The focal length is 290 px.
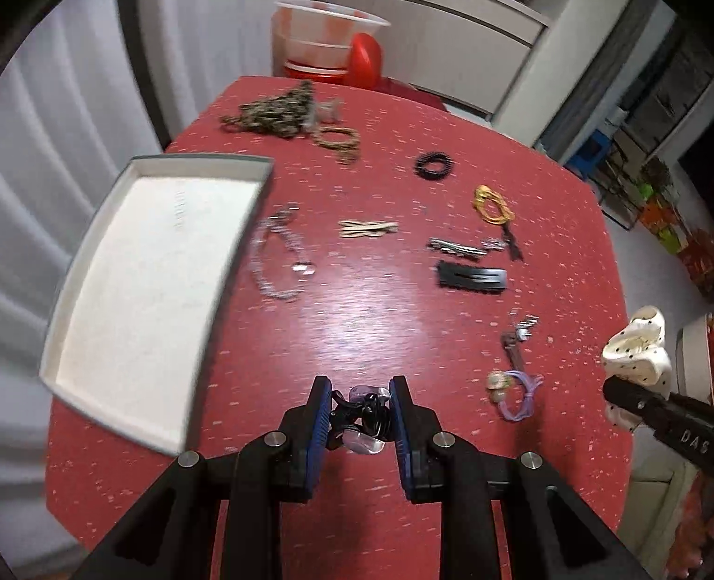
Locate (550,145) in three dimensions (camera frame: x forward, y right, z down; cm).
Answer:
(128.5, 113.9, -88.8)

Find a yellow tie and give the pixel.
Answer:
(492, 206)

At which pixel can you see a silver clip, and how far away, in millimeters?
[453,247], 296 millimeters

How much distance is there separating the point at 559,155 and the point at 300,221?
1714 millimetres

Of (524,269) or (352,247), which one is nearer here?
(352,247)

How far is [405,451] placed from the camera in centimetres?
7.3

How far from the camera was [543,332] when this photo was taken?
28.1 cm

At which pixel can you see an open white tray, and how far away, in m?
(147, 290), 0.231 m

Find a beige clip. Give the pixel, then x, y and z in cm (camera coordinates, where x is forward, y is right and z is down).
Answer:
[367, 228], at (29.4, 1.0, -6.4)

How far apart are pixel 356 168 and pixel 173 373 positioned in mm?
299

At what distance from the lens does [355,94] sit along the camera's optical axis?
421 millimetres

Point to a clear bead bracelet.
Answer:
(278, 262)

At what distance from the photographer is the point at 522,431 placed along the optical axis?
231 millimetres

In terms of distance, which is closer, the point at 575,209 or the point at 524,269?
the point at 524,269

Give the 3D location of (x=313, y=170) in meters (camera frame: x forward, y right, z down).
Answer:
(0.323, -0.052, -0.143)

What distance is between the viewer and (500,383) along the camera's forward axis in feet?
0.78

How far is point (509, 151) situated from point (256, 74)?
2.808 feet

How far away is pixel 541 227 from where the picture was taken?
0.35m

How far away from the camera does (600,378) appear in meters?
0.27

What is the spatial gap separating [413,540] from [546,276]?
336 millimetres

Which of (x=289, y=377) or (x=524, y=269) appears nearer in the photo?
(x=289, y=377)

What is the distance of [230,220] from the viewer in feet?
0.90

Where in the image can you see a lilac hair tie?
(516, 393)
